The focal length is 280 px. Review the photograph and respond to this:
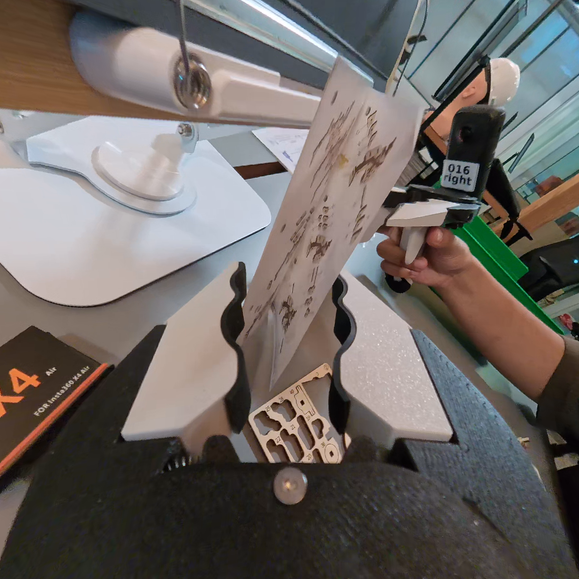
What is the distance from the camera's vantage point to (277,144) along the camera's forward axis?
436 mm

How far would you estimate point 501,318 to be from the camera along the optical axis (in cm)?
35.1

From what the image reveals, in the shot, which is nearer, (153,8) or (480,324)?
(153,8)

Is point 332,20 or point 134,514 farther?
point 332,20

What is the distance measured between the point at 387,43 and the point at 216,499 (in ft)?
0.849

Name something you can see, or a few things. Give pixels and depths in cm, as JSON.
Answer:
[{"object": "laser-cut wooden parts sheet", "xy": [296, 427], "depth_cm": 19.2}, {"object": "printed instruction sheet", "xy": [336, 184], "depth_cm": 10.2}, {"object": "black box", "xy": [15, 405], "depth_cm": 10.7}]

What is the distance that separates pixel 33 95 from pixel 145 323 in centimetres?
13.2

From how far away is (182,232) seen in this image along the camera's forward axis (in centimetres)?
22.7

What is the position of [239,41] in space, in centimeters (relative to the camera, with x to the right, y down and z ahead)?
(-1.5, -7.6, 8.8)

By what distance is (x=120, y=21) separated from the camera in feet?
0.216

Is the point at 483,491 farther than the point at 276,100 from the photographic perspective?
No

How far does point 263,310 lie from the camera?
0.484ft

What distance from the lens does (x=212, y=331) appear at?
0.091 metres

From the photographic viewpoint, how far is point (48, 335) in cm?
12.7

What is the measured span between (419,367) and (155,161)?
257mm

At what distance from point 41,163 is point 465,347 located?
20.88 inches

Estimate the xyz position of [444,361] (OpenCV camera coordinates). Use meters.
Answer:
(0.045, 0.021, 0.079)

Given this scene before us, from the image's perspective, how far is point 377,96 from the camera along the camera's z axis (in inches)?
3.58
